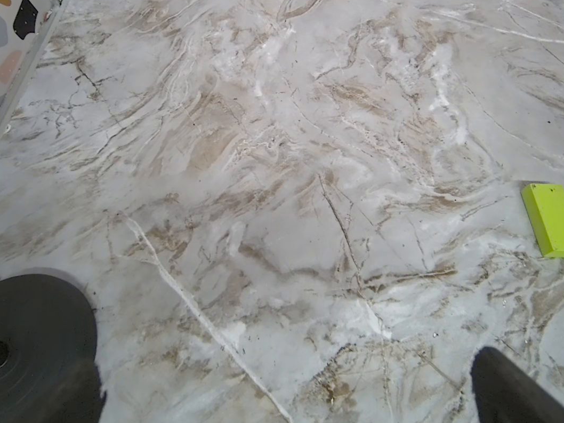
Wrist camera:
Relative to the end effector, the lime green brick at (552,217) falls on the right.
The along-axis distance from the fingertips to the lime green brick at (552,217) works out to 19 cm.
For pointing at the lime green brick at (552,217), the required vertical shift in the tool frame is down.
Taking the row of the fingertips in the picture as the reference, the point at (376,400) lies below it.
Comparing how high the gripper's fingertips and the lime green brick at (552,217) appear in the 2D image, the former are lower.
